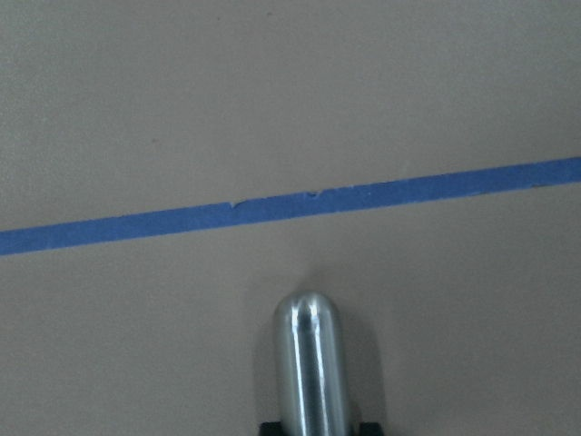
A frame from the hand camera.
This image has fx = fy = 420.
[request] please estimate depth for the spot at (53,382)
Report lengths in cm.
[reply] 16.1 centimetres
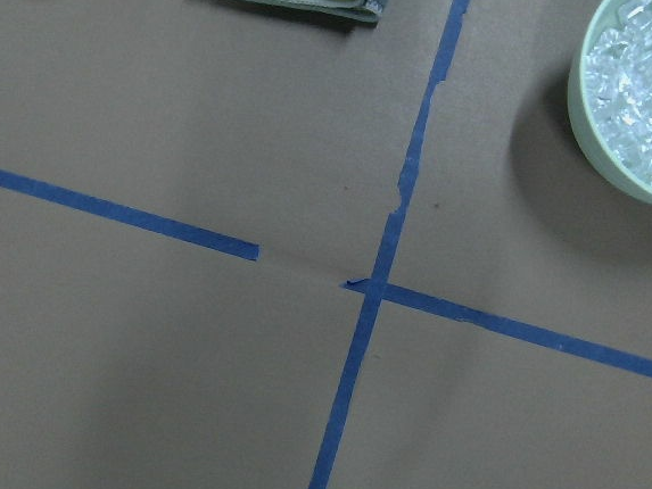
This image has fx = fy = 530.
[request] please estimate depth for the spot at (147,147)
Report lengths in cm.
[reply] 31.4 centimetres
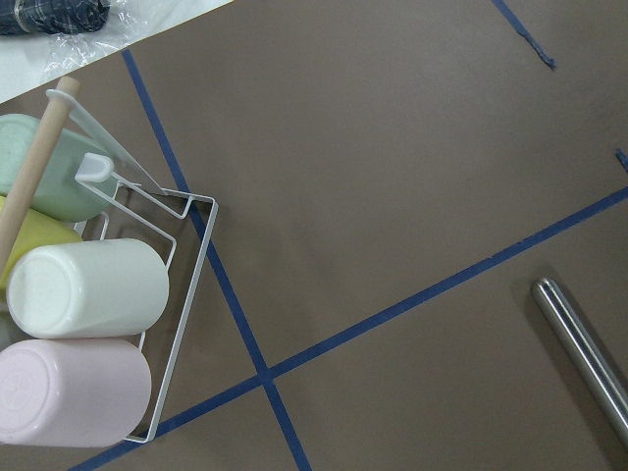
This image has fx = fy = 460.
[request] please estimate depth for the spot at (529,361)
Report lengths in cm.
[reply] 39.3 centimetres
